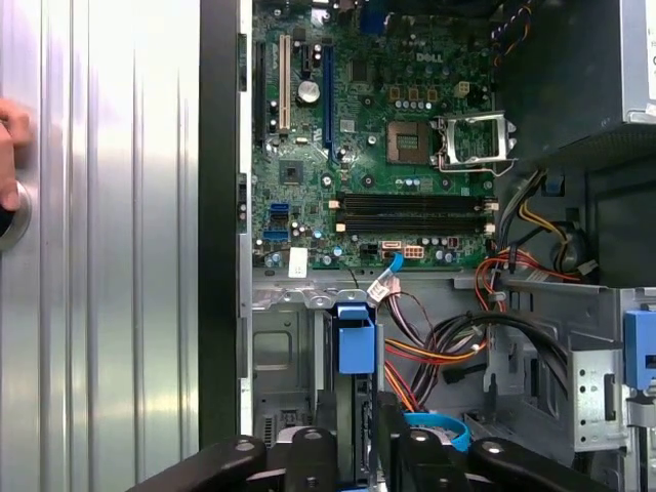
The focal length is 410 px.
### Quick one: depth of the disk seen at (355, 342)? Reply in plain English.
Around 23.1 centimeters.

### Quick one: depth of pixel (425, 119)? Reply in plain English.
Around 38.7 centimeters.

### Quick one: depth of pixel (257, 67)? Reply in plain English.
Around 36.6 centimeters.

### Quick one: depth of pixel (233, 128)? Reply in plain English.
Around 20.9 centimeters.

